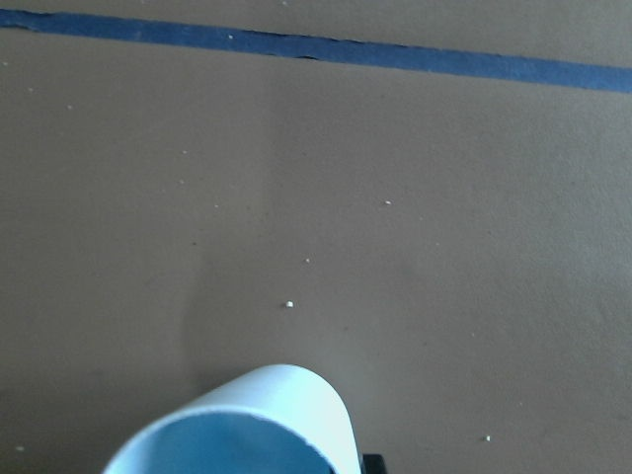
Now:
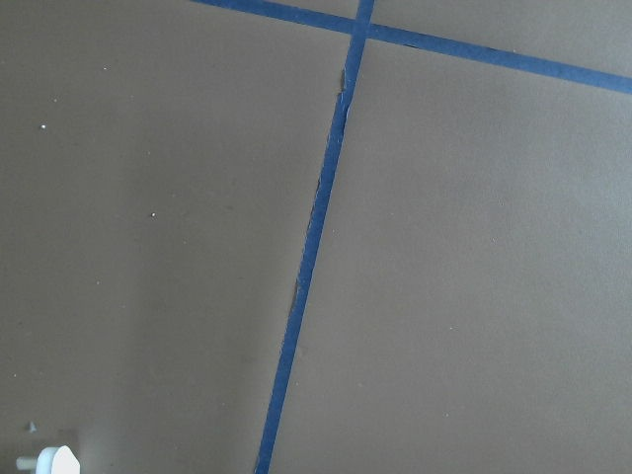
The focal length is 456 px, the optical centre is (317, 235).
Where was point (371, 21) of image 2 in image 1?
out of view
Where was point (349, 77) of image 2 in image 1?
out of view
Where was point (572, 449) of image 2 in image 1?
out of view
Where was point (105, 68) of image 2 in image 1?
[389, 202]
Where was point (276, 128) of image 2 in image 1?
out of view
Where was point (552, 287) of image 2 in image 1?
out of view
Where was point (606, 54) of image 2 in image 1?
out of view
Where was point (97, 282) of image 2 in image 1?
out of view
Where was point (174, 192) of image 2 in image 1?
[520, 395]
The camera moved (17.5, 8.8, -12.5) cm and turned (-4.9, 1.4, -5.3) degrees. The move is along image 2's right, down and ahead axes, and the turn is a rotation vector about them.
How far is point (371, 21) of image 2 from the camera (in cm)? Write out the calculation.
In image 1: out of view, so can't triangulate
Estimated depth ≈ 30.7 cm
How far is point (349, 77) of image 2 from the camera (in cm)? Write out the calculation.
In image 1: out of view, so can't triangulate
Estimated depth ≈ 31.1 cm
